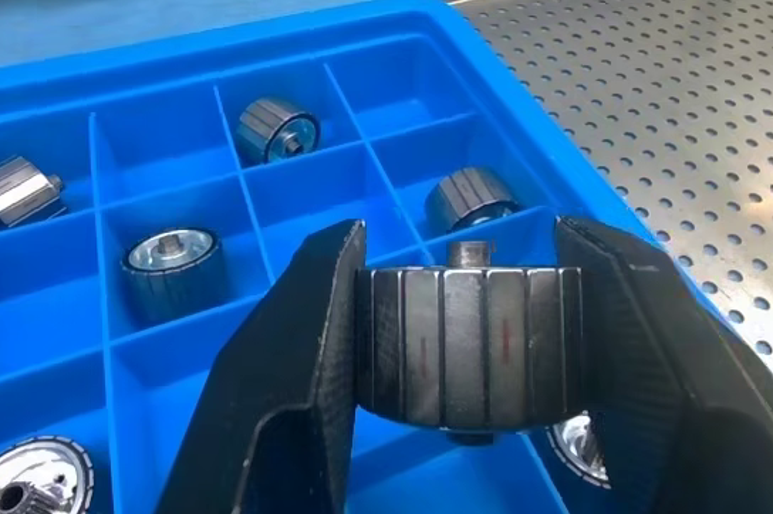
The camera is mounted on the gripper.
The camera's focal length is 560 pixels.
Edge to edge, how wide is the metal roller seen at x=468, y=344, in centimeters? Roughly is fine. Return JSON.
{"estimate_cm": 3}

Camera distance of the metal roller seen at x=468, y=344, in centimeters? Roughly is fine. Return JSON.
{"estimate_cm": 7}

